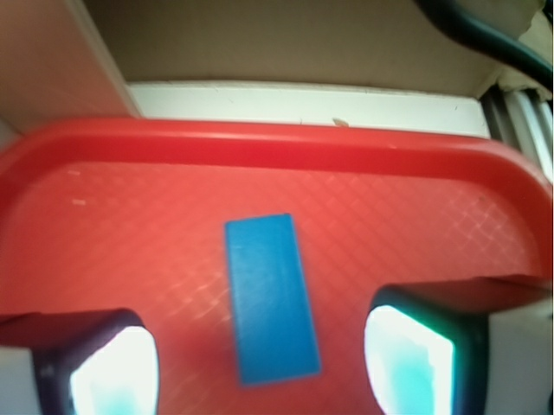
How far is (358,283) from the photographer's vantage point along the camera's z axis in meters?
0.137

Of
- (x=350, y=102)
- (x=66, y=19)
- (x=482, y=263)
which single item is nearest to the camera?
(x=66, y=19)

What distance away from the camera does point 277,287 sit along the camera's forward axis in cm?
12.1

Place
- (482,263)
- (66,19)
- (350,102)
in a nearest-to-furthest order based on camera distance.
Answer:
(66,19)
(482,263)
(350,102)

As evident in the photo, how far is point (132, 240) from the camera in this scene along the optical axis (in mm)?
141

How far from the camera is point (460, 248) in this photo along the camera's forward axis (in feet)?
0.468

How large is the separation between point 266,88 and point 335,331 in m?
0.144

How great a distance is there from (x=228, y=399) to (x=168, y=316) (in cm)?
4.5

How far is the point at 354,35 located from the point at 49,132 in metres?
0.172

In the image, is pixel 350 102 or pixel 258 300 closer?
pixel 258 300

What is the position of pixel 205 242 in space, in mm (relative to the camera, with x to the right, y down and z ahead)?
(-29, 15, 142)

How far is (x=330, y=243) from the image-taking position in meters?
0.143

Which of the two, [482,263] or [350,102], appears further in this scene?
[350,102]

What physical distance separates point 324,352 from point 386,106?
0.479 feet

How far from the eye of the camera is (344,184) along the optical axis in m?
0.153

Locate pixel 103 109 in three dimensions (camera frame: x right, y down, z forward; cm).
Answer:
(-8.3, -5.3, 14.4)

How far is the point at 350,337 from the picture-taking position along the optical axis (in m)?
0.128

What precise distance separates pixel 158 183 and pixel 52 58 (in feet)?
0.238

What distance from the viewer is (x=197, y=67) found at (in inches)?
6.67

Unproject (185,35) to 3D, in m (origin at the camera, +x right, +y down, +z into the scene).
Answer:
(-0.042, -0.096, 0.150)

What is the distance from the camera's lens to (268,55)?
162mm

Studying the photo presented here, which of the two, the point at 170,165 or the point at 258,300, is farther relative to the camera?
the point at 170,165

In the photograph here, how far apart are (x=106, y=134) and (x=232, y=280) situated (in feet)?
0.331
